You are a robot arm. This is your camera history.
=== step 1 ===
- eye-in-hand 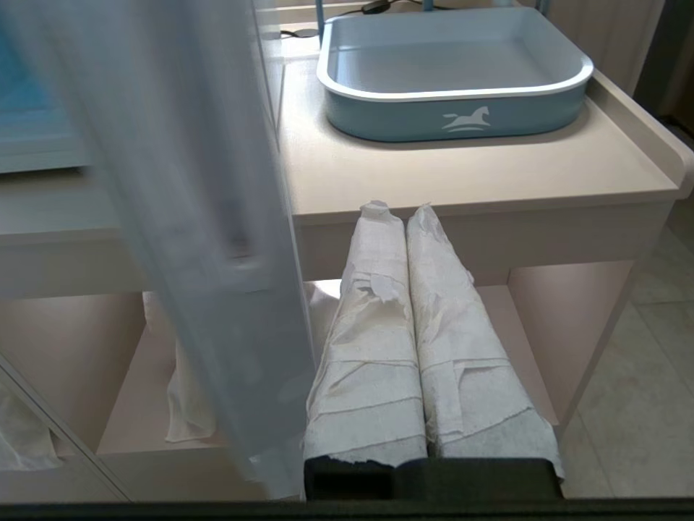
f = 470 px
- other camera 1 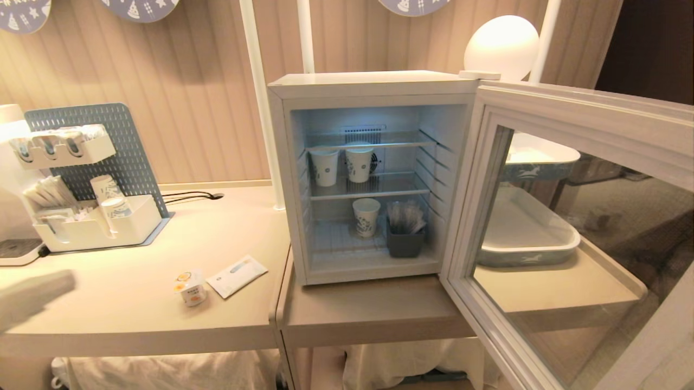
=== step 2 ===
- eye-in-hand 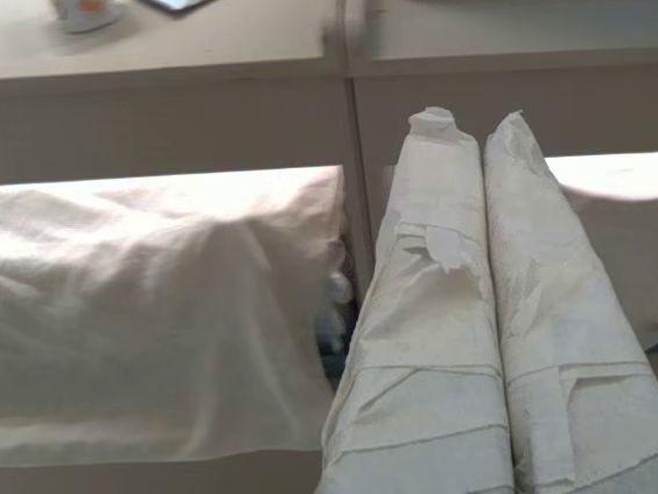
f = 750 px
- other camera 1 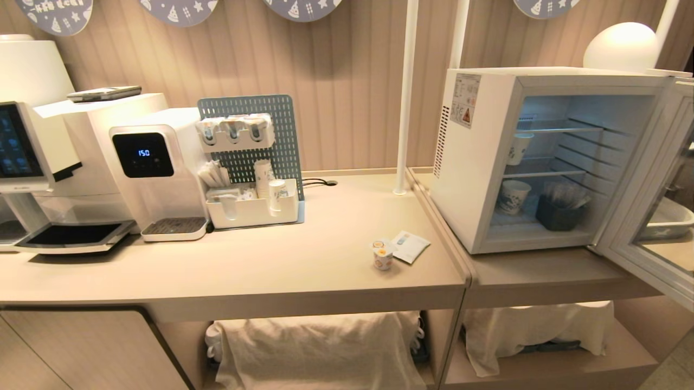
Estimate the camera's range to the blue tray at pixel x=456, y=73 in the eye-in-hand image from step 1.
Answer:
0.723 m
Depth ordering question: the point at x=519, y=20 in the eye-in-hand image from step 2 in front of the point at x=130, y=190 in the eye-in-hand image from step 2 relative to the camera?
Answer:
yes
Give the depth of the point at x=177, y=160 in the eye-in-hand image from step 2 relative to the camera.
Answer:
0.610 m
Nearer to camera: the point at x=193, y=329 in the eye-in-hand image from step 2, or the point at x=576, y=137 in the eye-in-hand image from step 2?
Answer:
the point at x=576, y=137 in the eye-in-hand image from step 2
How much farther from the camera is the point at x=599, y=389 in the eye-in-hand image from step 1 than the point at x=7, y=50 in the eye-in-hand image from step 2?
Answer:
0.692 m
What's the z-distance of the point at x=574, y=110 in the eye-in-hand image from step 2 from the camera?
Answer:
0.552 m
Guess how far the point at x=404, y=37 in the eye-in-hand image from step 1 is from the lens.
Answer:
0.797 m
